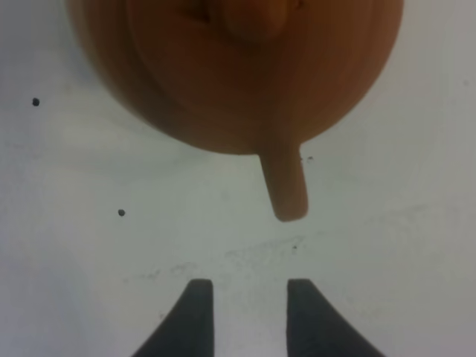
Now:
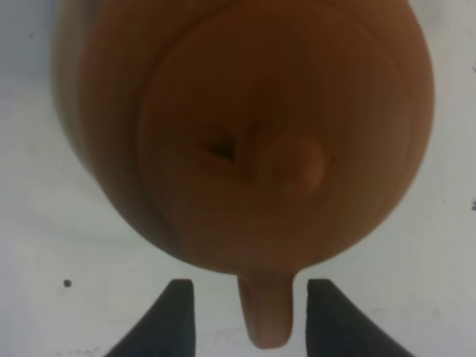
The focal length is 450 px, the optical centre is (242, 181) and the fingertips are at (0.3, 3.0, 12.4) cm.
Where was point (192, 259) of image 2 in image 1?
[206, 143]
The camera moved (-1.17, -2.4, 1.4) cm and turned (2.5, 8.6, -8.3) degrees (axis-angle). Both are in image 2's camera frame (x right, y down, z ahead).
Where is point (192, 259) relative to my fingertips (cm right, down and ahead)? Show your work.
Same point in image 1: (206, 143)
Lens distortion: small
Corrected for the turn = (206, 143) rotated by (-2.5, -8.6, 8.3) degrees = (142, 152)
Shift in y = 152 − 259 = -107 px
Pixels from centre = 152 − 181 = -29 px
Depth = (focal length × move down − pixels from centre × move ahead) ÷ shift = (450 × (-2.4) − (-29) × 1.4) ÷ (-107) = (-1080 − (-40.6)) ÷ (-107) = -1039.4 ÷ (-107) = 9.7 cm
Right of the camera = (x − centre x) × depth ÷ focal length = (192 − 242) × 9.7 ÷ 450 = -1.1 cm
Down from the camera = (y − centre y) × depth ÷ focal length = (259 − 181) × 9.7 ÷ 450 = 1.7 cm
Offset = (right, down, depth) − fingertips = (-1.1, 1.7, 9.7) − (0.3, 3.0, 12.4) = (-1.4, -1.3, -2.7) cm
Between the fingers? no
